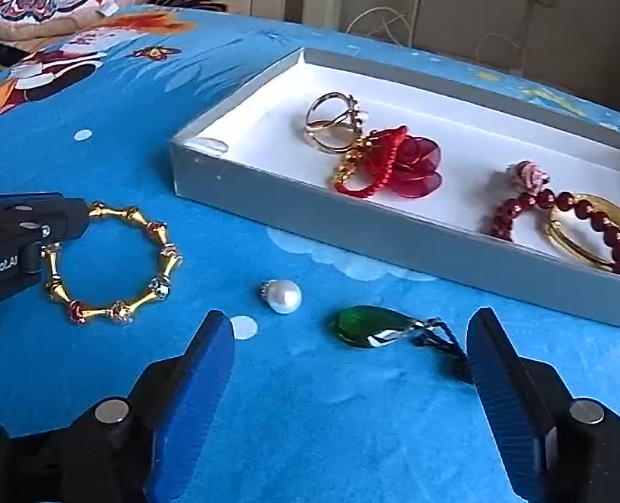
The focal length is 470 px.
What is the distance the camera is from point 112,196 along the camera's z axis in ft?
0.800

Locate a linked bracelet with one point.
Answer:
(116, 266)

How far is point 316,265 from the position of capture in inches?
8.55

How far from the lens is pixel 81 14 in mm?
666

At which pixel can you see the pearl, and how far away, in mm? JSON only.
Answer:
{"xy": [284, 296], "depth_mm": 190}

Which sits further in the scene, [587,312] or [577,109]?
[577,109]

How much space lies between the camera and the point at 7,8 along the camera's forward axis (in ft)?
2.085

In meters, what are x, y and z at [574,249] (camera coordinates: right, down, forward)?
(0.140, 0.001, 0.221)

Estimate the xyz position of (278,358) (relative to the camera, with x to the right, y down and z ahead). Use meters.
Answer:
(-0.013, 0.042, 0.179)

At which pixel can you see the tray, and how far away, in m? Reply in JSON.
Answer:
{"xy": [411, 255], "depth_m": 0.209}

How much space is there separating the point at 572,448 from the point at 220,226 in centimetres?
19.3

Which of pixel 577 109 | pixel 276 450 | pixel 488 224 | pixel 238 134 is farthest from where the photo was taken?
pixel 577 109

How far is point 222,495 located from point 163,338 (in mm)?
69

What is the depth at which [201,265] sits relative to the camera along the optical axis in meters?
0.212

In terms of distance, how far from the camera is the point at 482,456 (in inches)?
5.93

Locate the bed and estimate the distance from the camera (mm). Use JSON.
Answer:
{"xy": [350, 501], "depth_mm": 139}

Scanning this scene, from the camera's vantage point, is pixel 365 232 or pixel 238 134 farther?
pixel 238 134

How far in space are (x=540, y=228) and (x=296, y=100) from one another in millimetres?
194

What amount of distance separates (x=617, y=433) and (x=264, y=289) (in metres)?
0.150

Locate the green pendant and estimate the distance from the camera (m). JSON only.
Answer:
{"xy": [363, 328], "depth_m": 0.186}

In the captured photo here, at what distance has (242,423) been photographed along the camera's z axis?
15.8cm

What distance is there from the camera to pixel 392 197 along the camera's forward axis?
25.3cm

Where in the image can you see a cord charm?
(392, 168)
